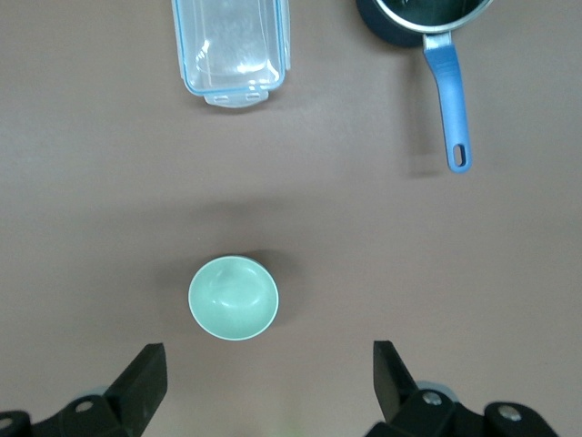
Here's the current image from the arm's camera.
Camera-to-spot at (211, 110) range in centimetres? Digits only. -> 51.6
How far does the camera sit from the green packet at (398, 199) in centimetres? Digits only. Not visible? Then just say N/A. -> N/A
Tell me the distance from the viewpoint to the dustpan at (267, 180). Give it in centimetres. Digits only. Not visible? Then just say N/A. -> N/A
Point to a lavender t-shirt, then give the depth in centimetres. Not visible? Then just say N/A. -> N/A
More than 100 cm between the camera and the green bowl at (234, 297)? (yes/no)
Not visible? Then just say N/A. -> No.
